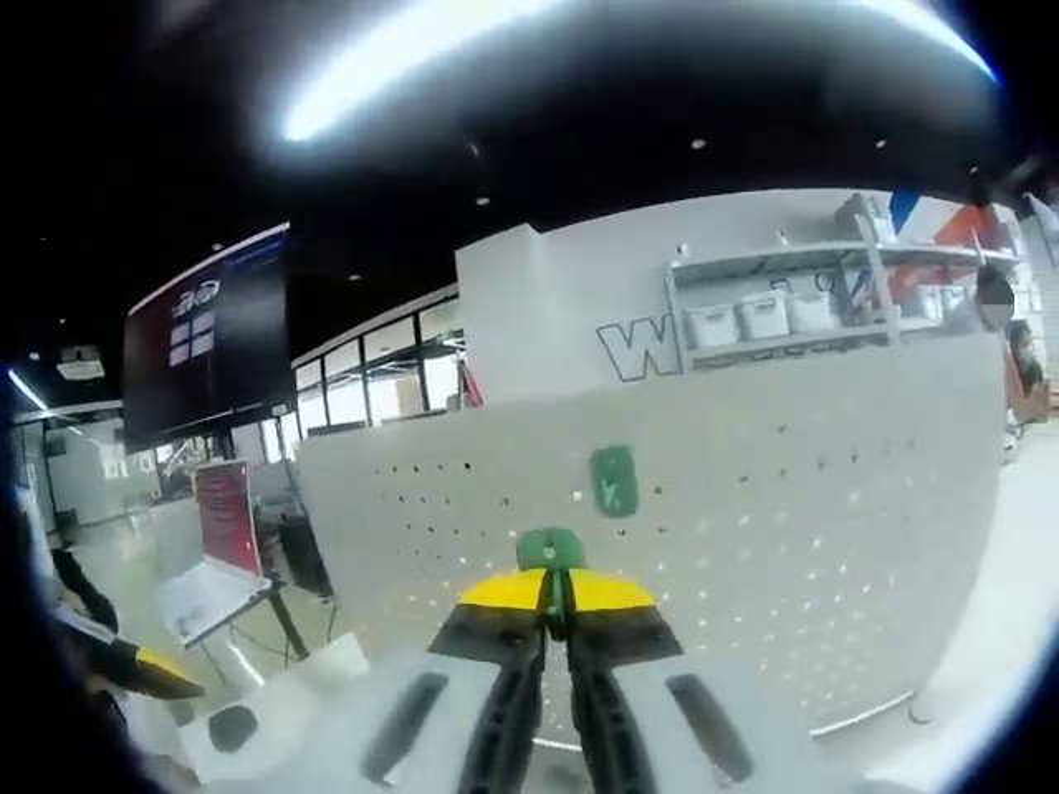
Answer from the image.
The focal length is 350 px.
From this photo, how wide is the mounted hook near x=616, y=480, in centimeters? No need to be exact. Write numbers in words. three centimetres
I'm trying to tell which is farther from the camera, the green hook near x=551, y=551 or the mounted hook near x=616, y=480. the mounted hook
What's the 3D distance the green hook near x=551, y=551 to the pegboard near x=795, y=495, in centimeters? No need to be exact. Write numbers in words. fifteen centimetres
